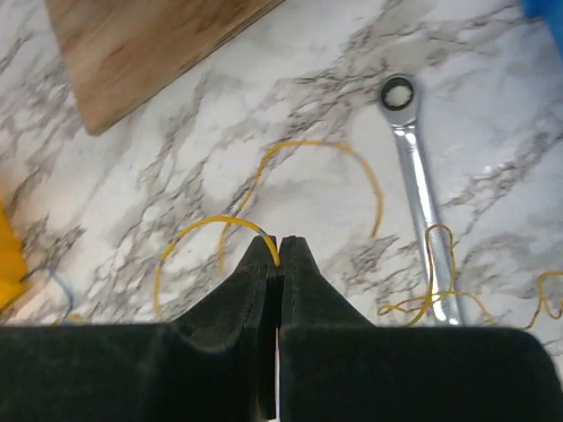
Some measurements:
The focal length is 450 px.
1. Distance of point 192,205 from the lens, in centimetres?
Somewhere near 40.1 centimetres.
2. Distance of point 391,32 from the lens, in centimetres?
Somewhere near 33.9 centimetres.
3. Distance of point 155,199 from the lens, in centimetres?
Somewhere near 41.9 centimetres.
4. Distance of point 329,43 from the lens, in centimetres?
Somewhere near 35.9 centimetres.
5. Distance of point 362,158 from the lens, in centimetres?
Somewhere near 34.1 centimetres.
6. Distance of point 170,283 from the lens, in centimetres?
Somewhere near 40.4 centimetres.
